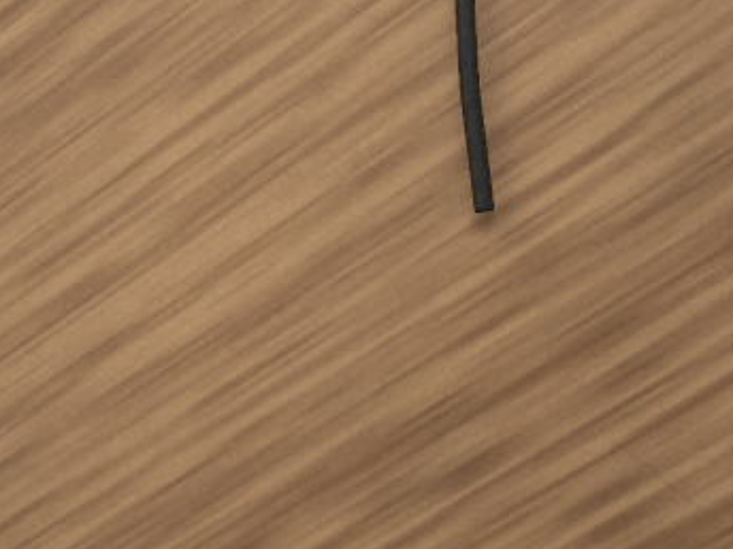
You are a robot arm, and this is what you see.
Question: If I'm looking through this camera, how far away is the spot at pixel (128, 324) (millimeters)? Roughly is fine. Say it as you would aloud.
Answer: three hundred fifty-four millimetres

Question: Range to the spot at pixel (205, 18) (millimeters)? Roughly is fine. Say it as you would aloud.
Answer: three hundred sixty-three millimetres

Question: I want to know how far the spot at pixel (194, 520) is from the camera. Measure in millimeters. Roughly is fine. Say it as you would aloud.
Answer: three hundred forty-two millimetres

